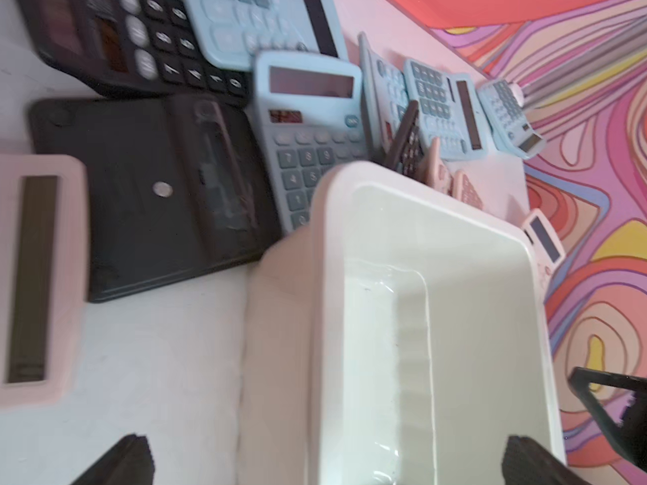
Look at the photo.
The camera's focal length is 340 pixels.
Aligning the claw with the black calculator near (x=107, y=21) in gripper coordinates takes 15.2 cm left and 12.2 cm up.
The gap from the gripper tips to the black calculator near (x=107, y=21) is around 27.6 cm.
